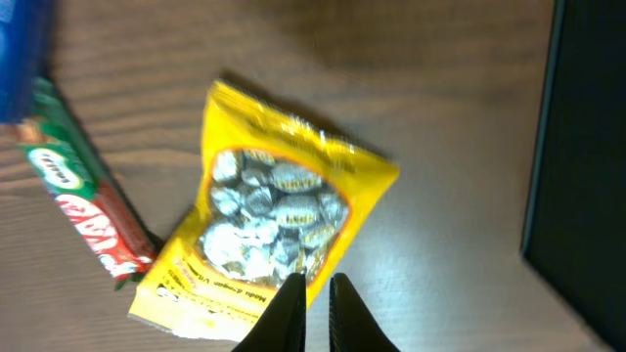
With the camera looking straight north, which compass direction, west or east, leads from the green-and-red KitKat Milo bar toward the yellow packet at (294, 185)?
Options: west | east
east

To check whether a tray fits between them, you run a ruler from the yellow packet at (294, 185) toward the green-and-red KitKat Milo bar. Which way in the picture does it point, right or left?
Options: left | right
left

